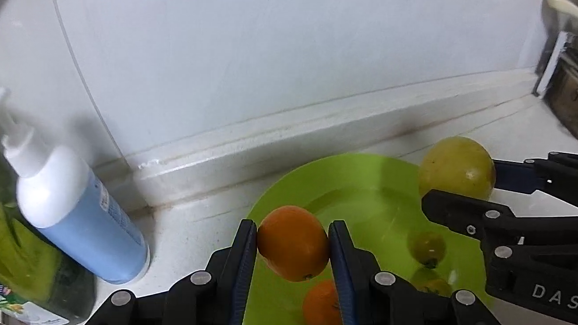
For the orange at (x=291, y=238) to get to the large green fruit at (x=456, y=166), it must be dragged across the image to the right.
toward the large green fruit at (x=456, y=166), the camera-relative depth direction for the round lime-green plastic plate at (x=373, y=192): closer
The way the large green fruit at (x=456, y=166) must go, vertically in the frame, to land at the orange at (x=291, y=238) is down.
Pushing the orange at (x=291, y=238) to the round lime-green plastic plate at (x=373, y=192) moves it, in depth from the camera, farther
